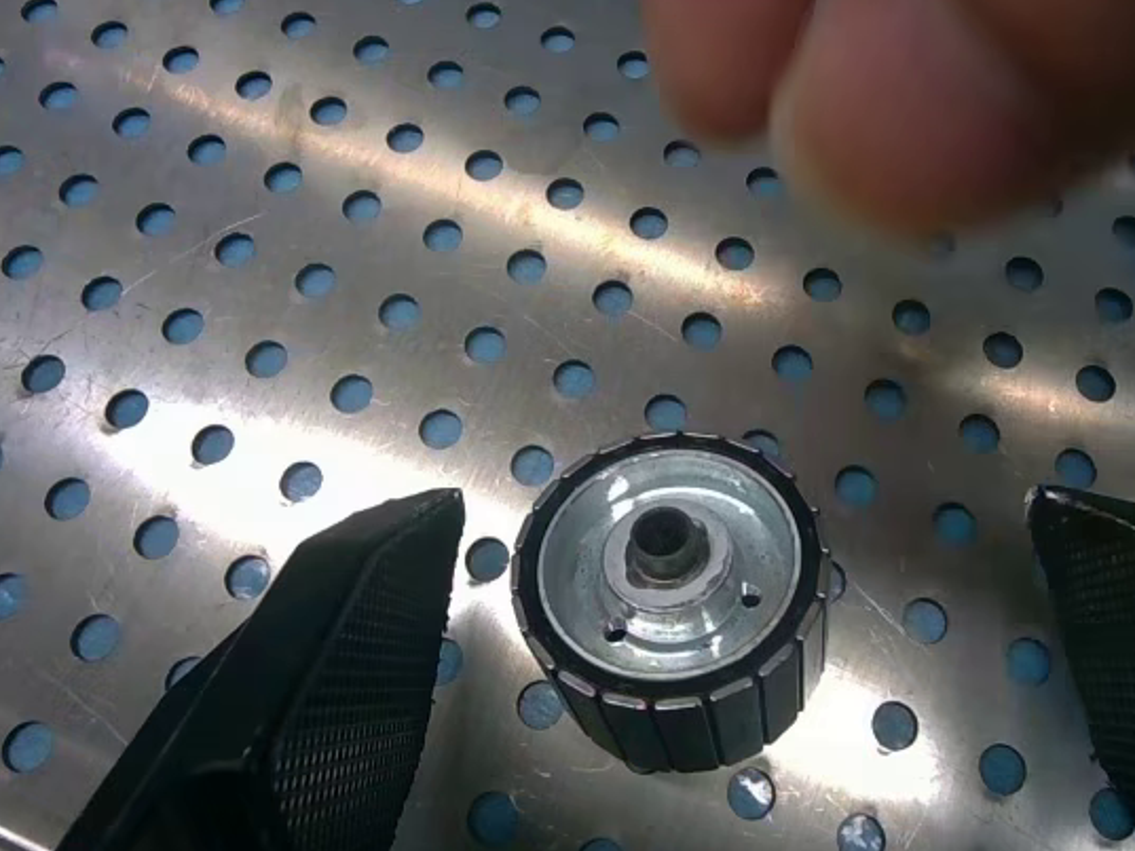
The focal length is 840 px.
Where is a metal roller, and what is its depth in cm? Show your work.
Location: (671, 630)
Edges: (596, 452), (768, 743)
Apparent size = sqrt((768 - 596)^2 + (743 - 452)^2) = 338 px
Actual size ≈ 4.0 cm
Depth = focal length * actual size / apparent size = 840 * 4.0 / 338 = 9.9 cm
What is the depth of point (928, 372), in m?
0.131
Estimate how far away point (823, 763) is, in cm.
10.5
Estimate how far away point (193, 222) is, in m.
0.150
